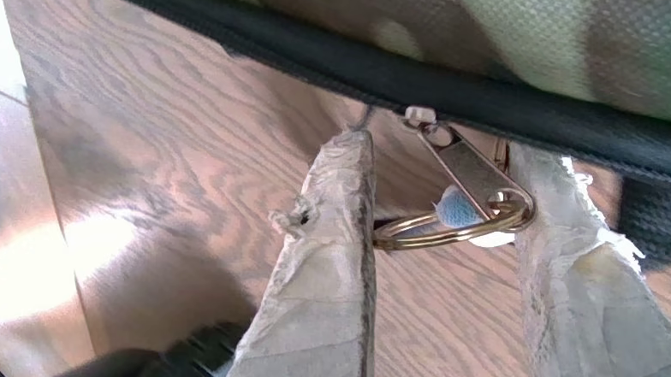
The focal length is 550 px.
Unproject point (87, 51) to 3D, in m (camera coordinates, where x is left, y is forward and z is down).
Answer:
(0.225, 0.526, -0.125)

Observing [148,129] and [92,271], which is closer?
[148,129]

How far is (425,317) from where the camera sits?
353mm

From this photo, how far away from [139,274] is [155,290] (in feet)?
0.092

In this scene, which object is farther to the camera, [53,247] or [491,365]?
[53,247]

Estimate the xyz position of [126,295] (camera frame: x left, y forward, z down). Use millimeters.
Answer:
(248, 690, 129)

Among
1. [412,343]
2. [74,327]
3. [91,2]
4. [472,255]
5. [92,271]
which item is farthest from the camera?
[74,327]

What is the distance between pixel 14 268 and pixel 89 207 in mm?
397

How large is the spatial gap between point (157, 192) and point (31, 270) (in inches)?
19.40

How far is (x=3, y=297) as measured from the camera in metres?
1.078

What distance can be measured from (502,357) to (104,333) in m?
0.639

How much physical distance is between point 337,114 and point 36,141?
19.40 inches

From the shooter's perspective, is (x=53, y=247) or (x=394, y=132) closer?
(x=394, y=132)

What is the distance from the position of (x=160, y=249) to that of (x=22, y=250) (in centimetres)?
43.2

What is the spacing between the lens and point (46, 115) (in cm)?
64.2

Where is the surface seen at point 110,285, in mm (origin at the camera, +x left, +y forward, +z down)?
(274, 709, 119)

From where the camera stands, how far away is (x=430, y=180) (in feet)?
1.009

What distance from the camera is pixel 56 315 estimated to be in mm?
911

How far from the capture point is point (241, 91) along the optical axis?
0.396 metres

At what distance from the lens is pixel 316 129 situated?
0.360m

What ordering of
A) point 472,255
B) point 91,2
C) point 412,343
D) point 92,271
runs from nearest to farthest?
point 472,255
point 412,343
point 91,2
point 92,271

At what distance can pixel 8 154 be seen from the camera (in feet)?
2.535

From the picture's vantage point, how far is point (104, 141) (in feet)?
1.871
